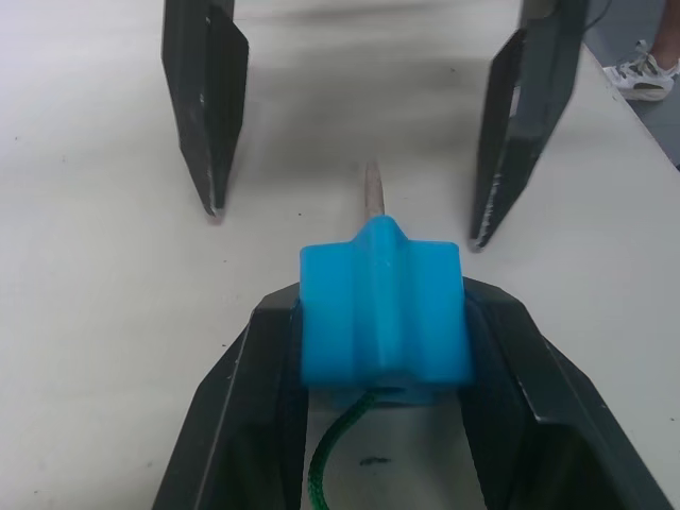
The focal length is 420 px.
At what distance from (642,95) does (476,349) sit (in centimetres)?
125.5

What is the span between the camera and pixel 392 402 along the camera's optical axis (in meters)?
0.083

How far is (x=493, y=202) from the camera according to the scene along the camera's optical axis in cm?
9.9

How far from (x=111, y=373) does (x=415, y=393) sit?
0.066m

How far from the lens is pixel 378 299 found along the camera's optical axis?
71mm

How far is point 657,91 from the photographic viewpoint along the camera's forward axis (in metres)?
1.019

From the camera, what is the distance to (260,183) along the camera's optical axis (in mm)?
119

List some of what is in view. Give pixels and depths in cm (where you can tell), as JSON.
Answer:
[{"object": "green lace", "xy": [319, 465]}, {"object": "blue block", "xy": [385, 312], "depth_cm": 7.0}]

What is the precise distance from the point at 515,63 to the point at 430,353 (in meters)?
0.070

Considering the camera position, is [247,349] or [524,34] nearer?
[247,349]

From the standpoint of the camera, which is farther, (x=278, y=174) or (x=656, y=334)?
(x=278, y=174)

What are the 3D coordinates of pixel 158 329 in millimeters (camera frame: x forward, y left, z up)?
(96, 42, -18)

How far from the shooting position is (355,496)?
0.078 m

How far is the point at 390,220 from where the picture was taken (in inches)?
3.08

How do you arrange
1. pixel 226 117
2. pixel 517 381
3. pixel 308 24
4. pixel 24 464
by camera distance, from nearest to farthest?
pixel 517 381 → pixel 24 464 → pixel 226 117 → pixel 308 24

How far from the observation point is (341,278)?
79 mm

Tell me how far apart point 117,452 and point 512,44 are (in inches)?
4.96

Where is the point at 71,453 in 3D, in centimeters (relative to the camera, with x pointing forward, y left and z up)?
(8.3, 5.3, -4.0)
